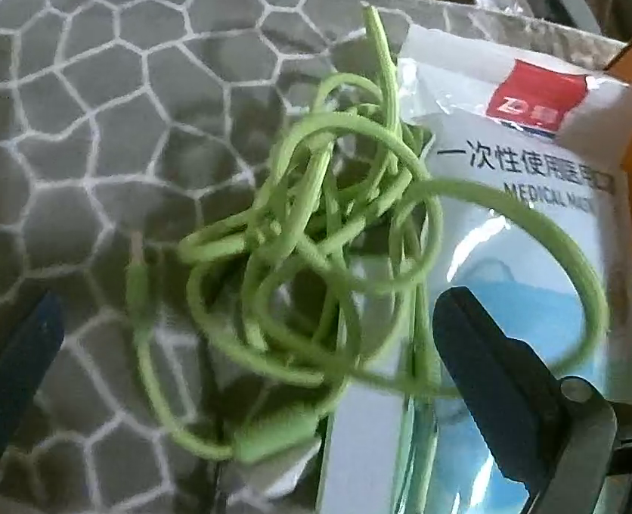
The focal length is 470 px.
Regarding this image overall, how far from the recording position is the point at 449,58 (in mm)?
168

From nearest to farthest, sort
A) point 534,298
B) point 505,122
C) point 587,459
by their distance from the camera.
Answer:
point 587,459, point 534,298, point 505,122

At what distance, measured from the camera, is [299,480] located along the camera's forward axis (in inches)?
6.24

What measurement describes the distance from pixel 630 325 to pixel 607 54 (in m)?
0.186

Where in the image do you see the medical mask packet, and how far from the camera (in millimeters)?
[493, 258], 171 millimeters

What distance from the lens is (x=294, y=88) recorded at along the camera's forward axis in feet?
0.628

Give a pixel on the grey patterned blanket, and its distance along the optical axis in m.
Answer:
(40, 142), 0.159 m

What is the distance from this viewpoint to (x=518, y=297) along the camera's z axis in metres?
0.169

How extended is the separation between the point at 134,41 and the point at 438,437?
20.2 cm

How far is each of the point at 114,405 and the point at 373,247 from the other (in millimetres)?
105

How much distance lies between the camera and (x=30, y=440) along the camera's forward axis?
13.7cm

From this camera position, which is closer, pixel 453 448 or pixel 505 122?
pixel 453 448

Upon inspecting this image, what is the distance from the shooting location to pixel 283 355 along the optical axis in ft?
0.506

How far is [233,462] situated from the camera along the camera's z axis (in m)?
0.154

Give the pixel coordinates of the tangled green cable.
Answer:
[326, 247]

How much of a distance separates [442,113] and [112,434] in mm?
178

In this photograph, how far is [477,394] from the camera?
95 mm

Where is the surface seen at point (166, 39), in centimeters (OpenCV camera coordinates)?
(-6.5, -9.4, 18.2)

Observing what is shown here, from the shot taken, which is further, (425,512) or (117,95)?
(117,95)

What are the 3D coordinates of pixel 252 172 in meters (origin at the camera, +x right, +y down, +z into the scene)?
(-0.024, -0.033, 0.179)
